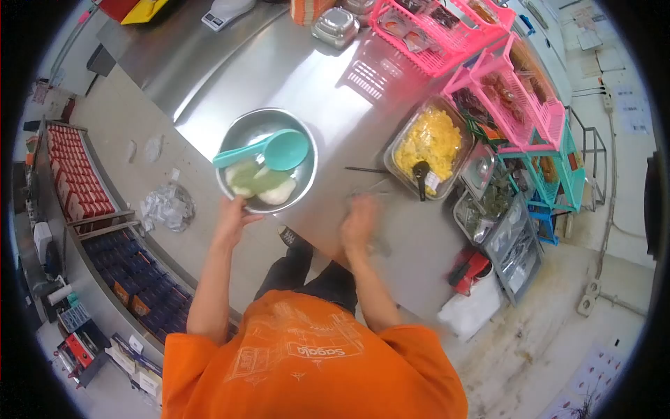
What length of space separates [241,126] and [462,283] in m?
0.816

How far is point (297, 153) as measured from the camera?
0.440 m

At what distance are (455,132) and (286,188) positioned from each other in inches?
20.70

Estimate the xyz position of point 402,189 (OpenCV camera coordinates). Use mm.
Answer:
(191, -53, 615)

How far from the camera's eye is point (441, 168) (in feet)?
1.837

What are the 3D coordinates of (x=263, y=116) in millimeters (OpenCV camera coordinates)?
(-165, -202, 426)

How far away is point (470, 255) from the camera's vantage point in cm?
66.6

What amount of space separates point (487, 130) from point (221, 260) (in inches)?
30.73

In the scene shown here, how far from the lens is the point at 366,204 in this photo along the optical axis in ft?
1.784

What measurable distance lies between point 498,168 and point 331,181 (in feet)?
3.643

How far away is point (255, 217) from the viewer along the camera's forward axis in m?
0.414

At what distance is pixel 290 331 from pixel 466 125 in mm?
708

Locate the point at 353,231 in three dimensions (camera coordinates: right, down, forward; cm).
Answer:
(3.9, 6.1, 53.5)

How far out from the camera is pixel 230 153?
0.385m

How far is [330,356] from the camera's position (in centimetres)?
26.0

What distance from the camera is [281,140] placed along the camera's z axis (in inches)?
15.46

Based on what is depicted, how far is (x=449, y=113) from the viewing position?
21.70 inches

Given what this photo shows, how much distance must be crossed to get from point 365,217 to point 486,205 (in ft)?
1.489
